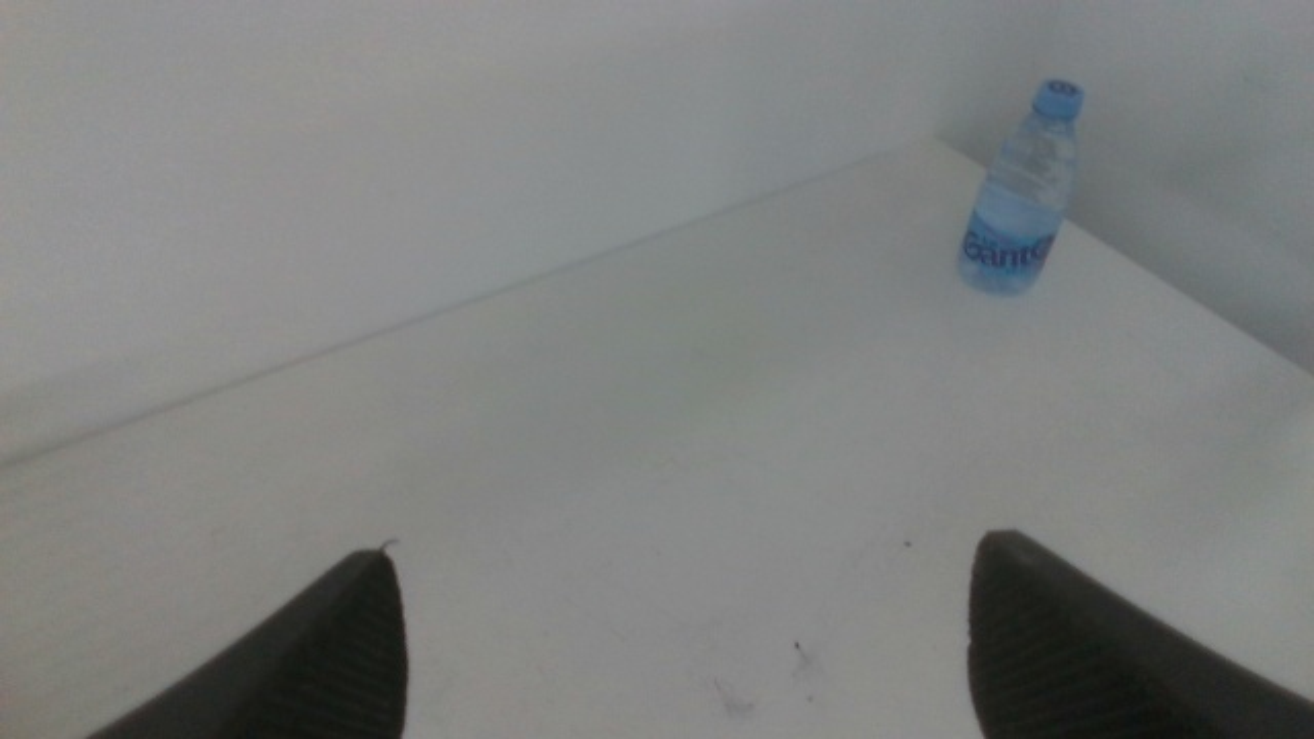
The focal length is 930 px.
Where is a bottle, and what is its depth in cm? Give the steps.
Location: (1021, 189)
Opposite edges: (991, 293), (1061, 81)
Size in the image = √((1061 - 991)² + (293 - 81)²) = 223 px
Actual size ≈ 16.5 cm
Depth = focal length × actual size / size in the image = 930 × 16.5 / 223 = 68.8 cm
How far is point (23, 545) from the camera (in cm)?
54.6
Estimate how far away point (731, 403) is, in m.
0.65
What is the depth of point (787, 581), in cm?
54.5
